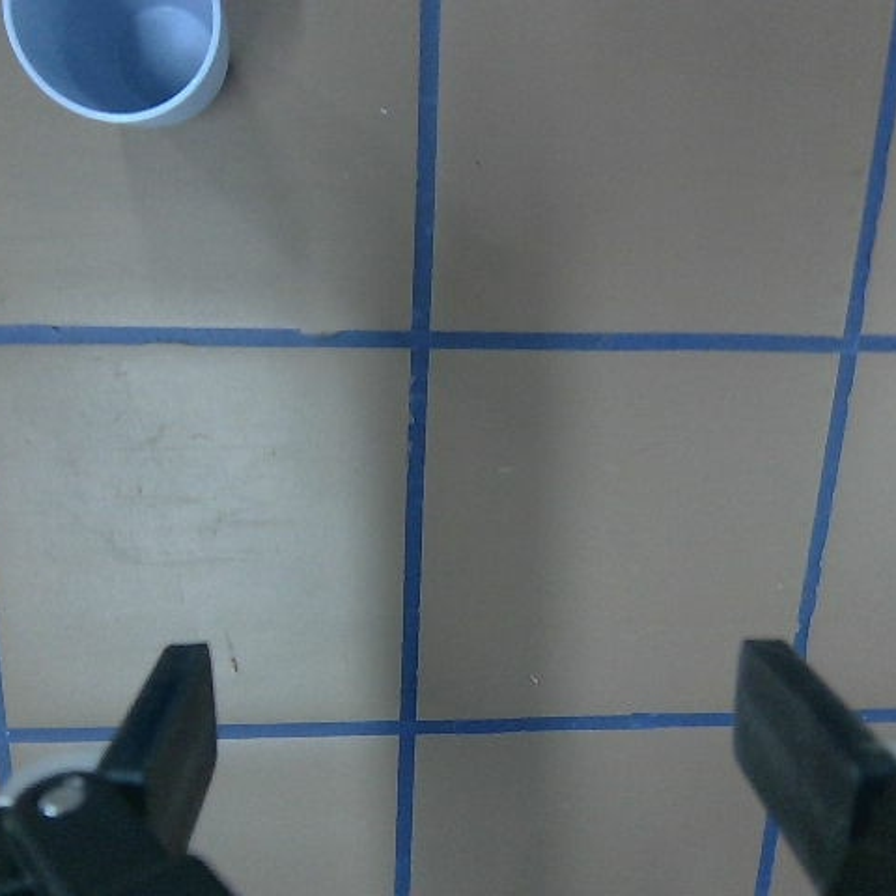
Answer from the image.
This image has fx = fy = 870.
Determine the left-right offset of the cup from the fingertips.
=> Around 5.8in to the left.
how far do I still have to push forward to be even with the cup
=> 11.6in ahead.
